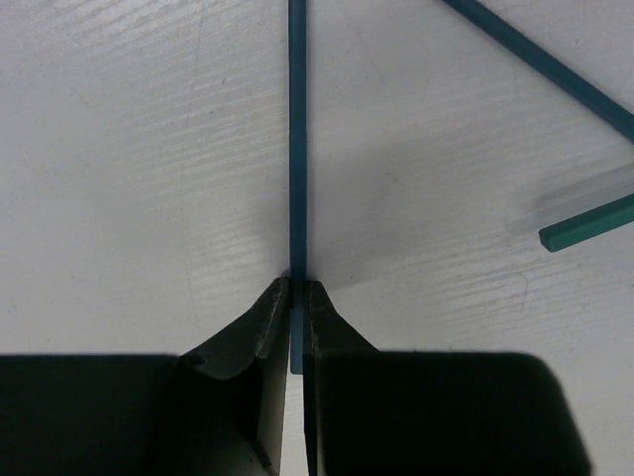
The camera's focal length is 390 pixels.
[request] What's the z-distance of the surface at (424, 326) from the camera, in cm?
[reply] 15.9 centimetres
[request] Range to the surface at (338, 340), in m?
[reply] 0.087 metres
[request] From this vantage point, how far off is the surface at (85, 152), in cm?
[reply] 12.5 centimetres
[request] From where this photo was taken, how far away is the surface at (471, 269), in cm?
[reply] 14.4 centimetres
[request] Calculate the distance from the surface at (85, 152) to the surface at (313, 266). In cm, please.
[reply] 8.6 centimetres
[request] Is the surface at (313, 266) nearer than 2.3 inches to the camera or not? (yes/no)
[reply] no
